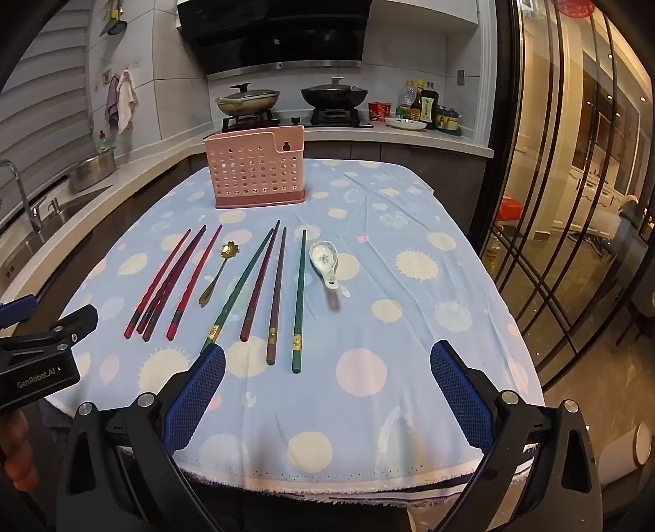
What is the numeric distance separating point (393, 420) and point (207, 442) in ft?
0.509

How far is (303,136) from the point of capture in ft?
1.433

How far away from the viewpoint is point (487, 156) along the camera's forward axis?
2.904 feet

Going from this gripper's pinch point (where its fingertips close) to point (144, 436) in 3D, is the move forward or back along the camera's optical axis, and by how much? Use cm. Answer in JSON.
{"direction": "back", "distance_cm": 8.2}

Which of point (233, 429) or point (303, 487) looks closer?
point (303, 487)

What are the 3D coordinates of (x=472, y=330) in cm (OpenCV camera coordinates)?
(16.1, 6.3, 24.9)

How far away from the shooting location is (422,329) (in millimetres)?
253

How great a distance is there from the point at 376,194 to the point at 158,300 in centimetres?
45.2

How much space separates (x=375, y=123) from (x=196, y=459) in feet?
4.408

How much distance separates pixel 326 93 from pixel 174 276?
1030mm

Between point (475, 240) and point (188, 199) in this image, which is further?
point (475, 240)

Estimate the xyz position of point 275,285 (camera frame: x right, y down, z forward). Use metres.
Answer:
(-0.064, 0.013, 0.300)

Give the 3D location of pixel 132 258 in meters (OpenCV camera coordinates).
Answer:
(-0.344, -0.030, 0.347)

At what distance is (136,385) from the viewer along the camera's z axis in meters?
0.185

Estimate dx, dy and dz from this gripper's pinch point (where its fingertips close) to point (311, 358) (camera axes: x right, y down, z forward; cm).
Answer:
(-1.7, 4.1, 9.9)

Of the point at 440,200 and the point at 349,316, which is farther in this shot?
the point at 440,200

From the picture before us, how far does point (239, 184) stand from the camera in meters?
0.443

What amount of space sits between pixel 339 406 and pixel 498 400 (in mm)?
153

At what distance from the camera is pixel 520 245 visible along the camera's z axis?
2.678 feet

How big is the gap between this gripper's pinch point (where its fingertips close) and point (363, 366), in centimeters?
10.8

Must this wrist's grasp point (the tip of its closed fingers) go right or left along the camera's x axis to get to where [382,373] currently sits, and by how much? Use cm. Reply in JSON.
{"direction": "right", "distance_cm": 4.7}

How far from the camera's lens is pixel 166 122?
81.7 centimetres

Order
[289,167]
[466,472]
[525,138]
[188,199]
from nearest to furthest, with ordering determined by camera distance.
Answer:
[466,472] < [289,167] < [188,199] < [525,138]

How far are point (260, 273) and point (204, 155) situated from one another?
883mm

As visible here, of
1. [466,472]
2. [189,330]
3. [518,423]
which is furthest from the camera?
[189,330]

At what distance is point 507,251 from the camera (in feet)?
3.164

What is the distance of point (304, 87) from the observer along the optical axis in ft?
3.866
